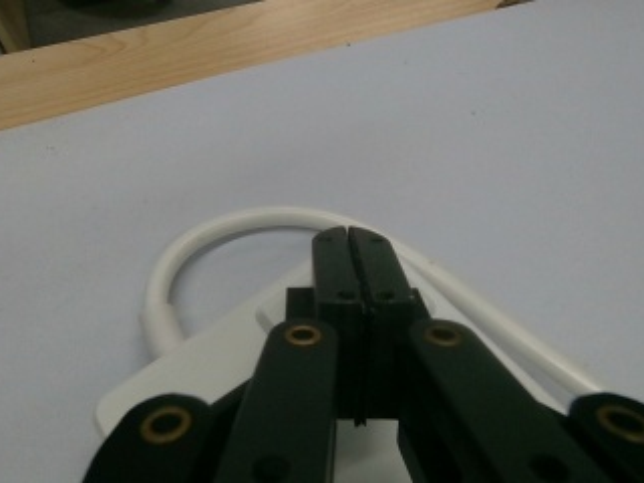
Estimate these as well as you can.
depth of the point at (246, 357) - 0.10 m
farther from viewpoint the point at (576, 79) vs the point at (200, 170) - the point at (576, 79)
Euclidean distance the point at (550, 117) to the point at (200, 170) - 0.15 m
the point at (550, 117) vs the point at (145, 57) farther - the point at (145, 57)
distance from the point at (145, 57) to the point at (532, 190) - 0.21 m
